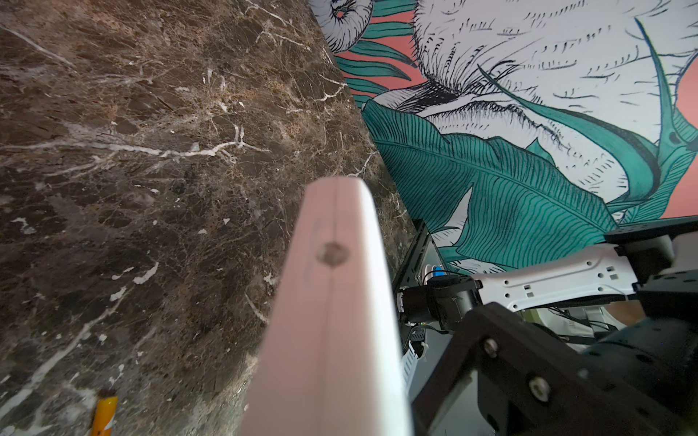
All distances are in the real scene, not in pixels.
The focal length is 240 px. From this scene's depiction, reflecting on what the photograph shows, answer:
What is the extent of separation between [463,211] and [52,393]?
2.428 ft

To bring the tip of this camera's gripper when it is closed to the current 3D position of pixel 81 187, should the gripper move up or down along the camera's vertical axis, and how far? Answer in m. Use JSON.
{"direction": "up", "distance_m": 0.068}

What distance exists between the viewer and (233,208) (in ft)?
0.94

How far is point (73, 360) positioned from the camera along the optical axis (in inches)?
6.46

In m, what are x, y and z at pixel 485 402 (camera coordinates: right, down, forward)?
(0.050, 0.062, 0.085)

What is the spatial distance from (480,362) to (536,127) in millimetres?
627

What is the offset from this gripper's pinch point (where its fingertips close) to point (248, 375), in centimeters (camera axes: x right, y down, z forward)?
(-9.2, 10.3, 15.0)

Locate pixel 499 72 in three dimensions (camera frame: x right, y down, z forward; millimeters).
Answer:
(344, -281, 532)

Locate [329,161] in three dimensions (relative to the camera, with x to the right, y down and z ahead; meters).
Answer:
(-0.023, -0.086, 0.464)

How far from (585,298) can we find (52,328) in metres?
0.59

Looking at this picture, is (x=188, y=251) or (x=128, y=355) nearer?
(x=128, y=355)

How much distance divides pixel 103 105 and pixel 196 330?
0.21m

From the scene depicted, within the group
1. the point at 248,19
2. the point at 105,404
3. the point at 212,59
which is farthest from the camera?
the point at 248,19

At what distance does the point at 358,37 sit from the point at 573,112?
1.685 feet

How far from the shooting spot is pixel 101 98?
220 millimetres

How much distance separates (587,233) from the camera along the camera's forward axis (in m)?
0.56

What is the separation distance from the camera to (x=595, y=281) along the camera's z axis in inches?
13.38

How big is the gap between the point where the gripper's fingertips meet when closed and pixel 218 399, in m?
0.20

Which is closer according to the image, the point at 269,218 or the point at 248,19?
the point at 269,218

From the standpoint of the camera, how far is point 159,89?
0.26 metres

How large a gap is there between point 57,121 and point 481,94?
684 millimetres

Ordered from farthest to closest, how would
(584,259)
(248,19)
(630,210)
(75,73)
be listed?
(630,210) → (248,19) → (584,259) → (75,73)

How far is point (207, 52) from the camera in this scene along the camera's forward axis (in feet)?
1.06

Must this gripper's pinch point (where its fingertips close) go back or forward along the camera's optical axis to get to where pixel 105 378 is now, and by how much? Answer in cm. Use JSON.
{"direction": "forward", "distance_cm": 7.9}

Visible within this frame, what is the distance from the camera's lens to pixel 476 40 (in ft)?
1.75

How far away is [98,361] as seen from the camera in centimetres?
17.3

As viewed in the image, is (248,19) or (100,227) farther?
(248,19)
